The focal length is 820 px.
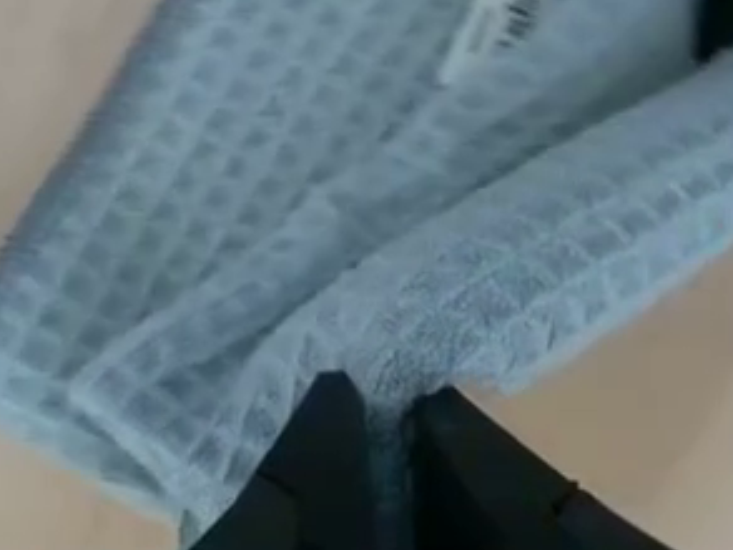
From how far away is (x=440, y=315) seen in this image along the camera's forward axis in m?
0.102

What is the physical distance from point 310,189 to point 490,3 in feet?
0.166

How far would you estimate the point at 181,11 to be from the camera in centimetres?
15.0

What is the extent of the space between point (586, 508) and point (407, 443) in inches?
0.97

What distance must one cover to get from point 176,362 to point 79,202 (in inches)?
1.41

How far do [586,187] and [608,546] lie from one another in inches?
2.44

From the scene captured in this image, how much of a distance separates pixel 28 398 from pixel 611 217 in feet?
0.367

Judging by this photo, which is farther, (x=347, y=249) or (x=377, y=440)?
(x=347, y=249)

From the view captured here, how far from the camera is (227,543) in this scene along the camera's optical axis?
0.063 metres

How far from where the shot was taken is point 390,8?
0.519ft

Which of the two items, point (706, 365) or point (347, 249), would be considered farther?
point (706, 365)

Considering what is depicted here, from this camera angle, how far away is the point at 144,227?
0.508ft

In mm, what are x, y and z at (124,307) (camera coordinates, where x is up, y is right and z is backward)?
(-6, -47, -156)

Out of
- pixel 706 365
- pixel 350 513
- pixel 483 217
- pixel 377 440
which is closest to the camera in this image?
pixel 350 513

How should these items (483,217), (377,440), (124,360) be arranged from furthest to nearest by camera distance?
1. (124,360)
2. (483,217)
3. (377,440)

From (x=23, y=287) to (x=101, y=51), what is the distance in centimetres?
4.7

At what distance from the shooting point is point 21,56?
0.479ft

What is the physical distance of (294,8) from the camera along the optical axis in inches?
6.10

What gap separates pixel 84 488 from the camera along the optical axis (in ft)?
0.527

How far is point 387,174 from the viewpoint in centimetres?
15.7

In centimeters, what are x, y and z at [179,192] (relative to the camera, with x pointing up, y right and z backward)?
(1.6, -3.6, -15.5)

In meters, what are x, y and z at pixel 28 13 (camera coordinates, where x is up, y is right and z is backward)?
(0.048, -0.062, -0.145)

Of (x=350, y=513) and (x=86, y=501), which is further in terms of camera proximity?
(x=86, y=501)
